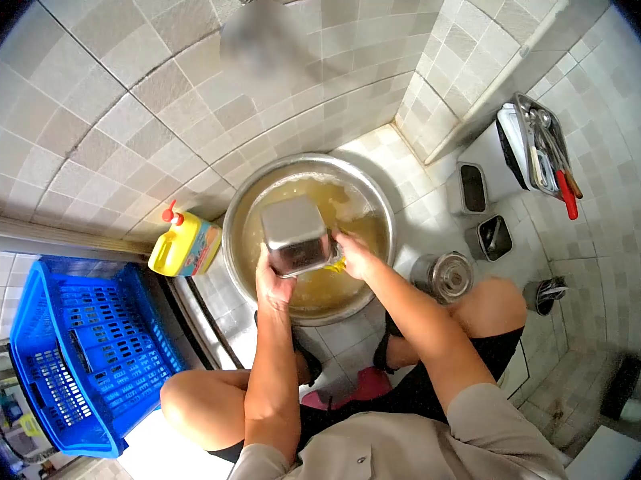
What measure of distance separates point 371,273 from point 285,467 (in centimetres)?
37.8

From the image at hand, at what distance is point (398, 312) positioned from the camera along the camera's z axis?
411mm

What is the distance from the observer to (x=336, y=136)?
716 mm

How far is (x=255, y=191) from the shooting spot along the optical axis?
27.96 inches

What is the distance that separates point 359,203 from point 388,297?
333 mm

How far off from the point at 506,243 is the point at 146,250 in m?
1.167

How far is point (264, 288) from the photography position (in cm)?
48.0

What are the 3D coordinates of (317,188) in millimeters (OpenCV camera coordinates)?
(-8, -150, 703)

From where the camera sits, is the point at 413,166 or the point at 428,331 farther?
the point at 413,166

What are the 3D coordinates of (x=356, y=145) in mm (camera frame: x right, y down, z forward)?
(123, -327, 800)

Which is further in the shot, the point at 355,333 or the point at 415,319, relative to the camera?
the point at 355,333

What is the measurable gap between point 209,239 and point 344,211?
0.401 m

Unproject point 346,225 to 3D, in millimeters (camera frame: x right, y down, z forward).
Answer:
(72, -39, 678)

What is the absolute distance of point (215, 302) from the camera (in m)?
0.746

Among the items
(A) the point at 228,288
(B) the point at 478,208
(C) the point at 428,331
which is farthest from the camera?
(A) the point at 228,288

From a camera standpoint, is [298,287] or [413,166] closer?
[298,287]

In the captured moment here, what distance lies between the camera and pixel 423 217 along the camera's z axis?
767 mm

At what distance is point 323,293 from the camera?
0.683 m

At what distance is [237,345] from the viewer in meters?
0.743

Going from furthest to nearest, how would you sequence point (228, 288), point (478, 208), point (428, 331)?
1. point (228, 288)
2. point (478, 208)
3. point (428, 331)

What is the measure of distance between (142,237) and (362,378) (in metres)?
0.812

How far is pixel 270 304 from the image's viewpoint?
47.6cm

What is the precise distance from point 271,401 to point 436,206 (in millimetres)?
749
